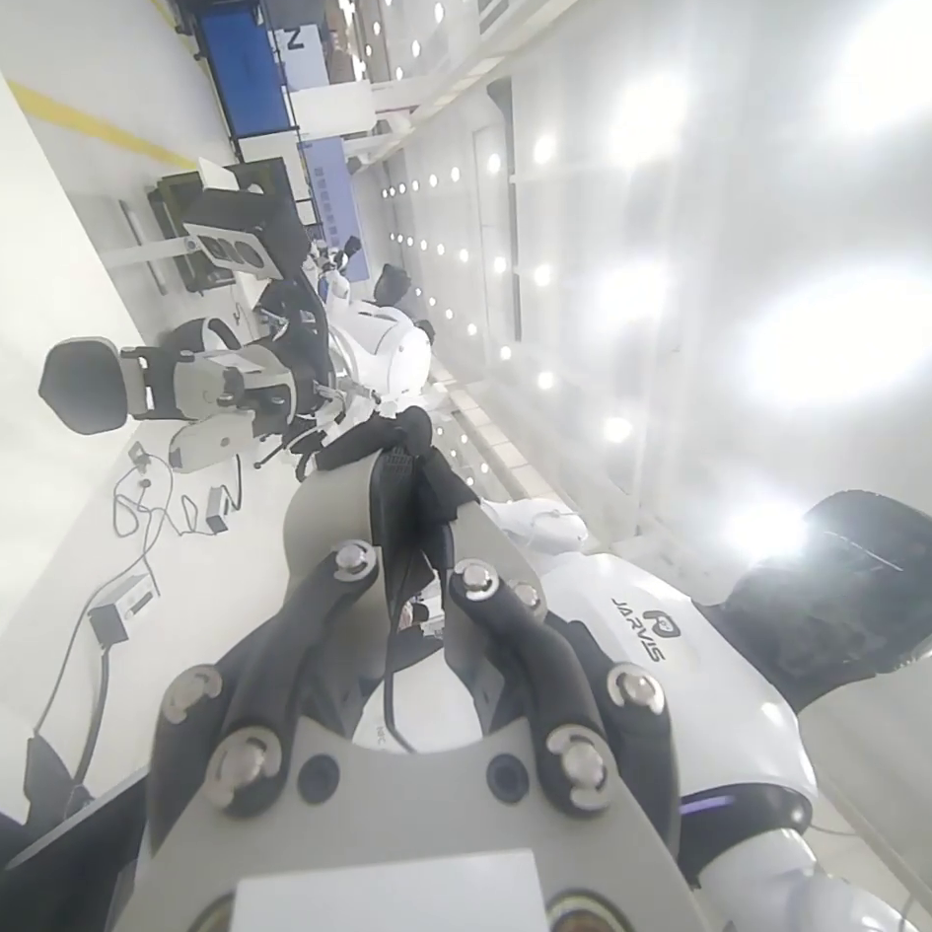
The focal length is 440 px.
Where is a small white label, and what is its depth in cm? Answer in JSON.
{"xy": [460, 922], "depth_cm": 4.6}
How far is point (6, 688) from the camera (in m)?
1.079
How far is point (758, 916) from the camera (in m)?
0.333
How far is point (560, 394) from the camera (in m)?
5.828
